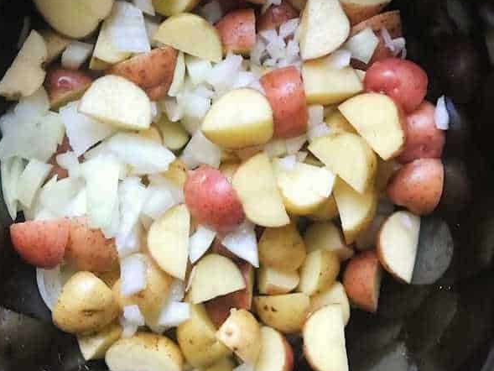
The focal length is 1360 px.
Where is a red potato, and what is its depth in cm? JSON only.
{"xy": [286, 101], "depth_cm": 70.7}
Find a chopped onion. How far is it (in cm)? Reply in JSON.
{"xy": [242, 242], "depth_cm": 72.2}
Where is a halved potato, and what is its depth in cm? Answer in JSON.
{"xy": [145, 356], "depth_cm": 71.9}
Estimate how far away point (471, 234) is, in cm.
70.2
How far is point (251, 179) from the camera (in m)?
0.713
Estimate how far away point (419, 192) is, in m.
0.716
